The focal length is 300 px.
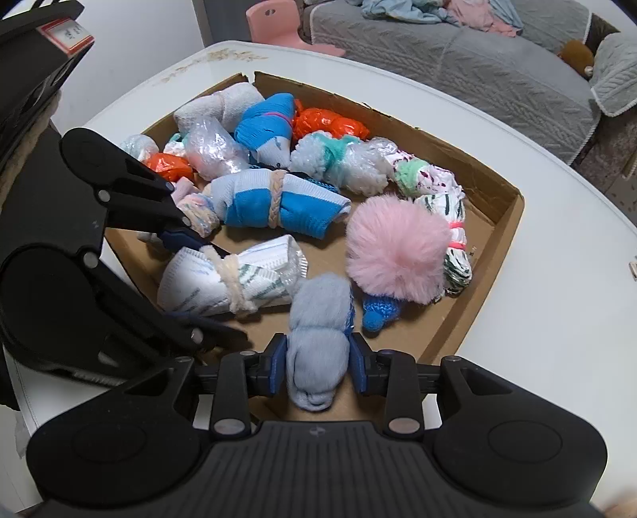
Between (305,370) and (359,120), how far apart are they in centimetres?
20.1

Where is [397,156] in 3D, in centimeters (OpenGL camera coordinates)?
(5.3, 8.9, -20.0)

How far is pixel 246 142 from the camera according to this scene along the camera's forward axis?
0.198 meters

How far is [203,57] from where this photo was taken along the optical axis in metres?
0.359

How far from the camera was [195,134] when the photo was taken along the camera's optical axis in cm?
19.0

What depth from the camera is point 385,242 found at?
15.3 cm

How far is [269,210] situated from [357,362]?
111mm

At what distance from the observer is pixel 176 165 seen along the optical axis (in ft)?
0.611

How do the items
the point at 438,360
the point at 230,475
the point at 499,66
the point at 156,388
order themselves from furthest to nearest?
the point at 499,66 > the point at 438,360 > the point at 156,388 > the point at 230,475

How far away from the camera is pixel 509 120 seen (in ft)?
2.018

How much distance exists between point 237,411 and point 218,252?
0.115m

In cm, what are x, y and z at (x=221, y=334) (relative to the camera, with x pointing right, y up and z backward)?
(-5.2, -2.8, -13.8)

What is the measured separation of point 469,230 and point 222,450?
8.36 inches

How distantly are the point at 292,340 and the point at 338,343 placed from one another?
0.019 meters

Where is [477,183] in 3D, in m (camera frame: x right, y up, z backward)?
(0.117, 0.072, -0.197)

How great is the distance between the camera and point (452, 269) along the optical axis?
17.0 cm

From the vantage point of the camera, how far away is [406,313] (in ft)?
0.606

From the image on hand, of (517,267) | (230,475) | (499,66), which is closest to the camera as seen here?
(230,475)

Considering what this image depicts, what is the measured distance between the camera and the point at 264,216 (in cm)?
17.6

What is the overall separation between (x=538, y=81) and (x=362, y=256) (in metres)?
0.814

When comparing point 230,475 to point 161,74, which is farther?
point 161,74

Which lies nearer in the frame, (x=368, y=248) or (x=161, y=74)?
(x=368, y=248)

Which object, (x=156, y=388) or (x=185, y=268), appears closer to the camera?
(x=156, y=388)
